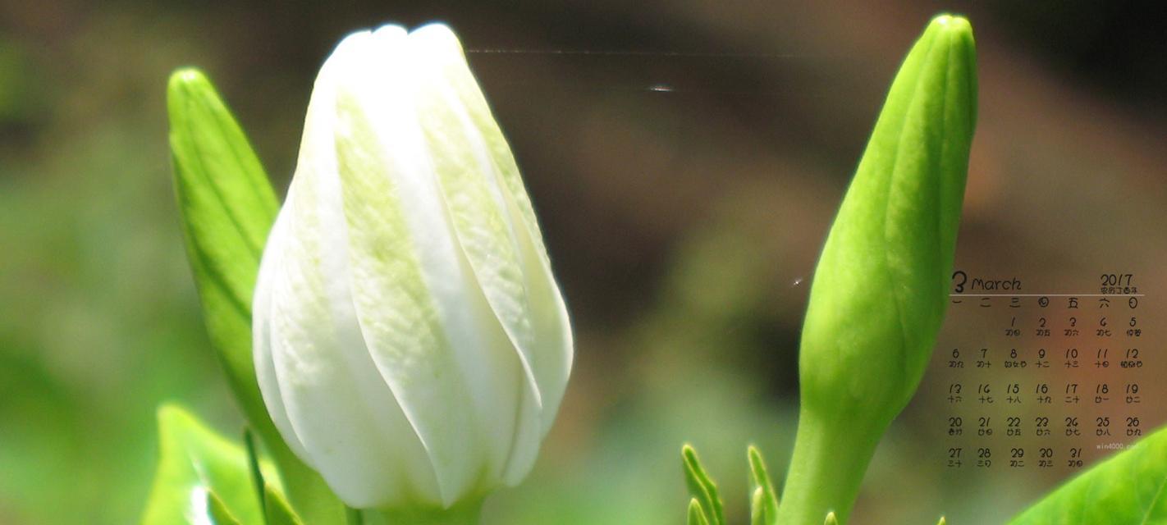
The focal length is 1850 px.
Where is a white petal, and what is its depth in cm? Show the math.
Location: (335, 337)
Endpoints: (339, 47), (363, 505)
Size in pixels = √((363 − 339)² + (505 − 47)²) = 459 px
Actual size ≈ 3.1 cm
Distance from the camera = focal length × actual size / size in pixels = 1850 × 3.1 / 459 = 12.5 cm
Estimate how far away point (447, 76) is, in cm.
12.4
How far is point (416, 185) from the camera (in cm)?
12.1
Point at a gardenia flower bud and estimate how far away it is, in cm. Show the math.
Location: (407, 287)
Endpoints: (390, 28), (425, 504)
Size in pixels = √((425 − 390)² + (504 − 28)²) = 477 px
Actual size ≈ 3.2 cm
Distance from the camera = focal length × actual size / size in pixels = 1850 × 3.2 / 477 = 12.4 cm
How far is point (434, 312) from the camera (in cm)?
12.3
